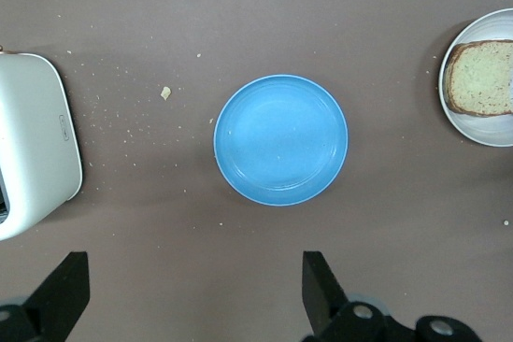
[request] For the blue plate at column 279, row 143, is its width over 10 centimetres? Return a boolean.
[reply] true
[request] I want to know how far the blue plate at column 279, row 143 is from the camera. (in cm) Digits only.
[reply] 55.3
